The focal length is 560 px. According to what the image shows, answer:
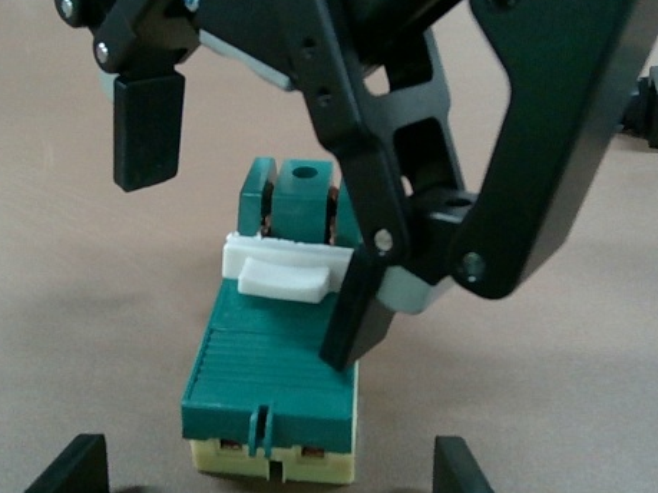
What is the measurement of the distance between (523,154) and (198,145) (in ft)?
0.829

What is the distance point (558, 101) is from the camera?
9.2 centimetres

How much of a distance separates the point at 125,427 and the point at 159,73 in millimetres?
106

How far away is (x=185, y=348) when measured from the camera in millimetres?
189

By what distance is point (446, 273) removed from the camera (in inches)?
4.66

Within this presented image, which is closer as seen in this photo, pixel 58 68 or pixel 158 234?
pixel 158 234

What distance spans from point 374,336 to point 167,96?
0.314 feet

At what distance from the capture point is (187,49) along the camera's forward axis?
160mm

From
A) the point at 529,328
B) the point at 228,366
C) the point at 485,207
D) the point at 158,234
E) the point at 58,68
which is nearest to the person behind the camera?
the point at 485,207

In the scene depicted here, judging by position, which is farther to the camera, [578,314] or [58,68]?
[58,68]

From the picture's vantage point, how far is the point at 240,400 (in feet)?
0.444

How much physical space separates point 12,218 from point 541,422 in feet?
0.783

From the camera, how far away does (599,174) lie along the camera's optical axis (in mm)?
300

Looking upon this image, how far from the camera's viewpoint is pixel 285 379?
0.141 metres

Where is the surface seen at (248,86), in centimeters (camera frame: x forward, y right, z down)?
(40.5, -5.9, -11.6)

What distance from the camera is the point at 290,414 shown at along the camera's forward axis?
5.22 inches

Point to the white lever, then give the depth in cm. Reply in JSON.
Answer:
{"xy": [283, 275], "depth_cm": 14.8}

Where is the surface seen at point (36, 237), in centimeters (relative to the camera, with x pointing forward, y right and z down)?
(24.2, -13.1, -0.4)
